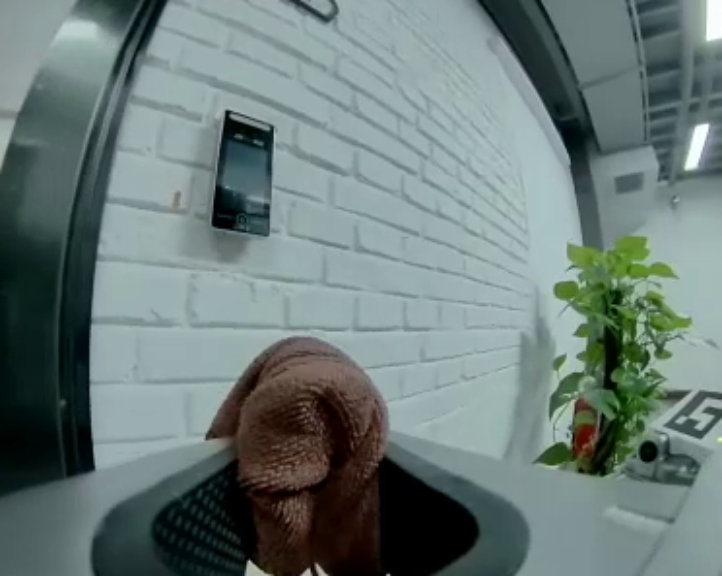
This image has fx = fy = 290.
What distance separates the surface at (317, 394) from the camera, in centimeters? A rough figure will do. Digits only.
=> 8
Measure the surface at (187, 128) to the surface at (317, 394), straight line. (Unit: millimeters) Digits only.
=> 358
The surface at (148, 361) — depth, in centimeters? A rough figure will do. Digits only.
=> 25
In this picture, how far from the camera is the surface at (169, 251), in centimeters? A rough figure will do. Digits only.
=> 27
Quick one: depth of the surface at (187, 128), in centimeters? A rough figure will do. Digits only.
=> 29
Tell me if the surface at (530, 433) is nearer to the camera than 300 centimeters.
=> yes
